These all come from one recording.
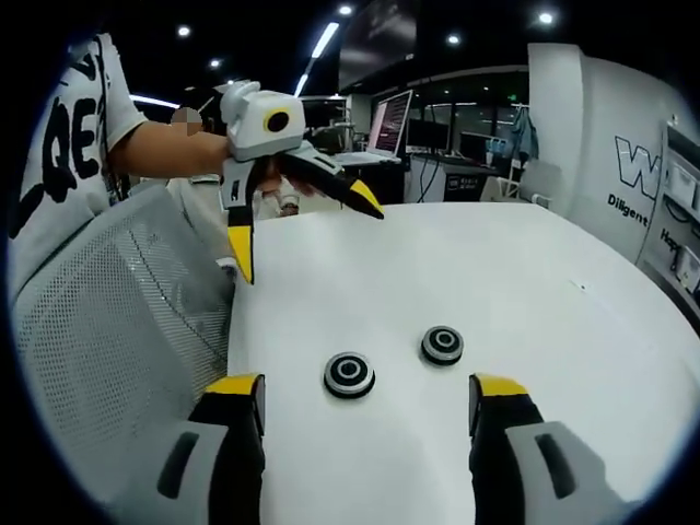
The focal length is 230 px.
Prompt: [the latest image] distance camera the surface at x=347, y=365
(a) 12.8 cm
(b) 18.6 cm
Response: (b)

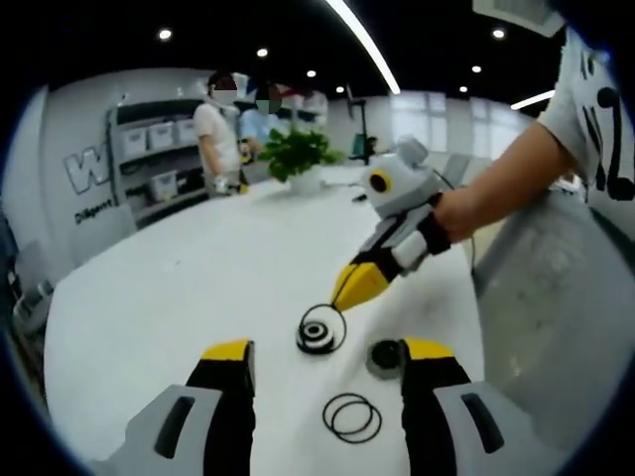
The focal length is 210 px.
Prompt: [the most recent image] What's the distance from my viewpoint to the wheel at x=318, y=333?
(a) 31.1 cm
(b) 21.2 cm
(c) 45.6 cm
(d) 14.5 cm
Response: (b)

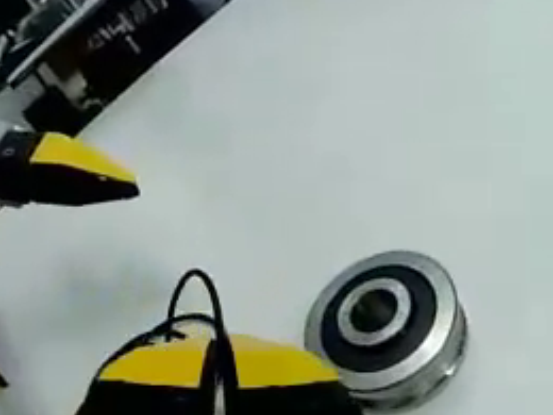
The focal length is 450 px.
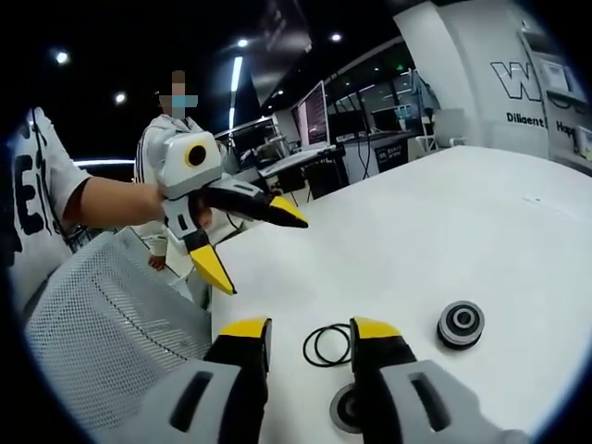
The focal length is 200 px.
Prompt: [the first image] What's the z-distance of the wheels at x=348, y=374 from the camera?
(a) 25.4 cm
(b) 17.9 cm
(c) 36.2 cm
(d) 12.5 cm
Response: (b)

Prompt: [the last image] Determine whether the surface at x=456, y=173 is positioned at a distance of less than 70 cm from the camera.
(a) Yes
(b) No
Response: (a)

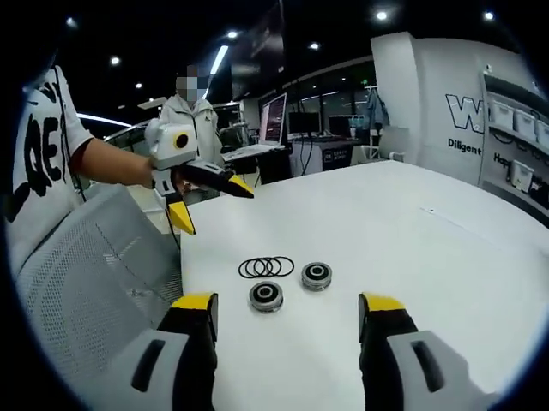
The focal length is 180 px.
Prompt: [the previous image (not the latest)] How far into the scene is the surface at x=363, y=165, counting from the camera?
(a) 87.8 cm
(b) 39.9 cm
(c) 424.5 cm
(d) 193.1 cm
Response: (d)

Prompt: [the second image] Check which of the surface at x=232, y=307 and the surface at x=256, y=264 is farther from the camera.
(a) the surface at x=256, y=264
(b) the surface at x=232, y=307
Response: (a)

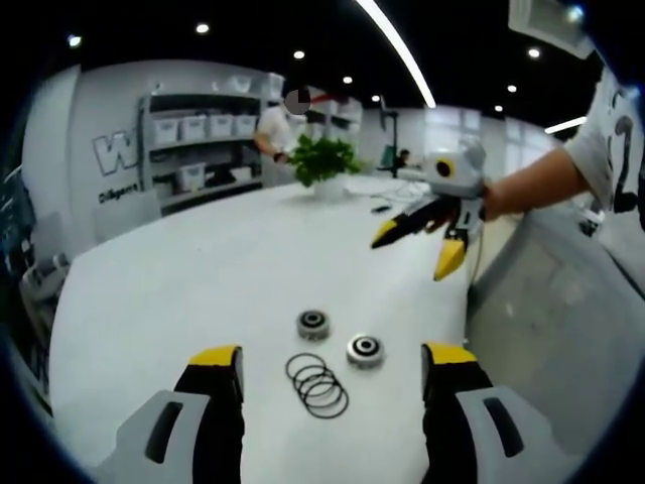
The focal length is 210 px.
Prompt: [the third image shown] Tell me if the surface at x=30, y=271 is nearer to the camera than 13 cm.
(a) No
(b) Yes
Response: (a)

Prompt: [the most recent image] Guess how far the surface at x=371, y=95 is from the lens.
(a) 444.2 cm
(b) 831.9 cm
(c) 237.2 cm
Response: (a)

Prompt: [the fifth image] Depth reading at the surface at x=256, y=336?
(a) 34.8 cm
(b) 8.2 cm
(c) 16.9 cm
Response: (c)

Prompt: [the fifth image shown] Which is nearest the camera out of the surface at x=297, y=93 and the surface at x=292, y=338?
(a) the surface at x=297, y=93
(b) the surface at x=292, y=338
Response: (b)

